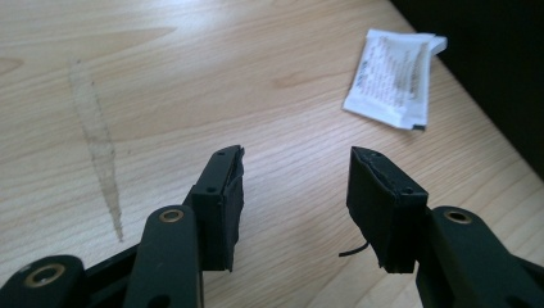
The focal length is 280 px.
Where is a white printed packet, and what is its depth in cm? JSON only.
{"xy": [388, 96], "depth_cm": 15.7}
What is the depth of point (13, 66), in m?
0.127
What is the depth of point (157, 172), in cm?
12.0
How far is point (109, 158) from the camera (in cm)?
11.8
